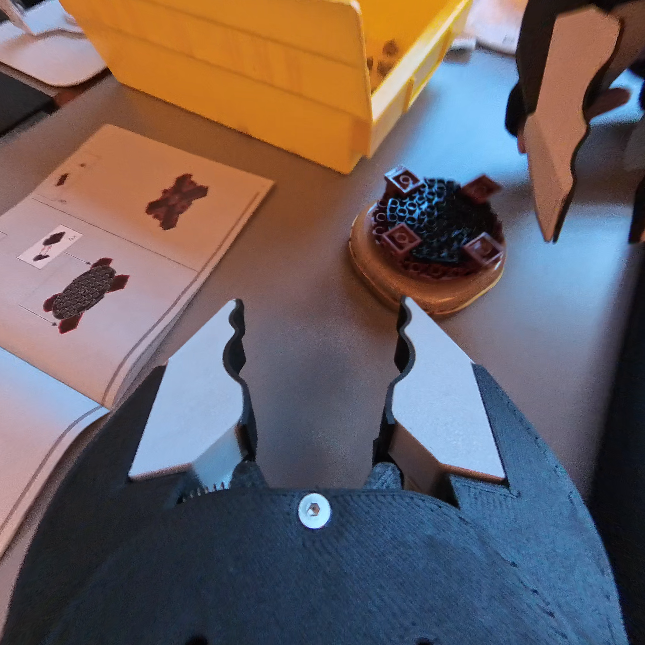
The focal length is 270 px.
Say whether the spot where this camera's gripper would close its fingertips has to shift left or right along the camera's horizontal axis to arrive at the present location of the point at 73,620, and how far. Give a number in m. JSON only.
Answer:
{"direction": "left", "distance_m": 0.035}

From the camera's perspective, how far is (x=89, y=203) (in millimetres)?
215

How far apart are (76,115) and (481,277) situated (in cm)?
38.2

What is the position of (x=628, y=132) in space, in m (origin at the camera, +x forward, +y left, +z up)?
(0.240, -0.271, 0.168)

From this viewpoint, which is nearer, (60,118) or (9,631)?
(9,631)

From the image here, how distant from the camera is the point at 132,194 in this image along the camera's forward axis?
8.61 inches

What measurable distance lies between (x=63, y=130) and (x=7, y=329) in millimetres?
199

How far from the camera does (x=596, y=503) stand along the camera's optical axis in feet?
0.439

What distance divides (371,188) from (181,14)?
16.5 centimetres

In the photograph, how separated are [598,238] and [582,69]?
0.405 ft

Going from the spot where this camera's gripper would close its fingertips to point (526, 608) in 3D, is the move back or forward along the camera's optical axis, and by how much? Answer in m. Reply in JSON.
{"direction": "back", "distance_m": 0.113}

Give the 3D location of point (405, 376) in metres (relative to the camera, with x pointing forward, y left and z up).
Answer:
(0.084, -0.026, -0.017)

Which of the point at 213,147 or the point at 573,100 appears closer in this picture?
the point at 573,100

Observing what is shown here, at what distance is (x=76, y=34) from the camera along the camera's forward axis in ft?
0.991

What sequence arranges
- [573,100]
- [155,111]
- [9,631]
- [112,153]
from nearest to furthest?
[9,631], [573,100], [112,153], [155,111]

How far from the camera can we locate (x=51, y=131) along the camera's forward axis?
0.815ft

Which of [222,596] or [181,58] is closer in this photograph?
[222,596]

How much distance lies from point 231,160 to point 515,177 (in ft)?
0.780

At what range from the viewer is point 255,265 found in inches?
7.65

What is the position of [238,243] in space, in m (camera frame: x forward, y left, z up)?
(0.202, 0.063, 0.059)

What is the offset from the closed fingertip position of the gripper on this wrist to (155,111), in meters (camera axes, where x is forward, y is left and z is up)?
(0.105, 0.158, 0.187)

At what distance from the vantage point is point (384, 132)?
0.195 metres

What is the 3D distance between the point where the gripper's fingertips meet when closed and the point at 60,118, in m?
0.321

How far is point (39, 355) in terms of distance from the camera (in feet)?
0.552

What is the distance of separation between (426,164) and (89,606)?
0.286 metres

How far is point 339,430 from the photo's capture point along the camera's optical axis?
0.504 feet

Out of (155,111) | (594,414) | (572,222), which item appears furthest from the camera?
(155,111)
